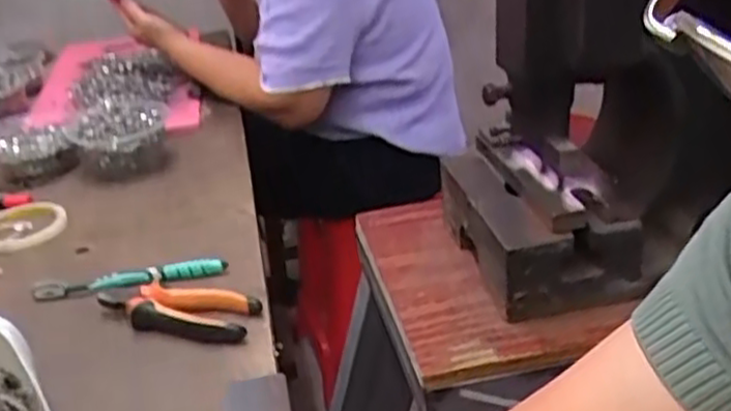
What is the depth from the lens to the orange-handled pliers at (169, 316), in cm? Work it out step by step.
Edge pixels: (97, 300), (260, 314)
True span parallel to the image plane ≈ 14.6 cm
Span in the image = √((260 − 97)² + (314 − 300)²) = 164 px
Focal length ≈ 760 px
Distance = focal length × true span ÷ span in the image = 760 × 14.6 ÷ 164 = 67.7 cm
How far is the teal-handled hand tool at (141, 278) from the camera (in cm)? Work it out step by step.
Edge pixels: (31, 293), (228, 264)
True span parallel to the image plane ≈ 19.5 cm
Span in the image = √((228 − 31)² + (293 − 264)²) = 199 px
Distance = focal length × true span ÷ span in the image = 760 × 19.5 ÷ 199 = 74.5 cm
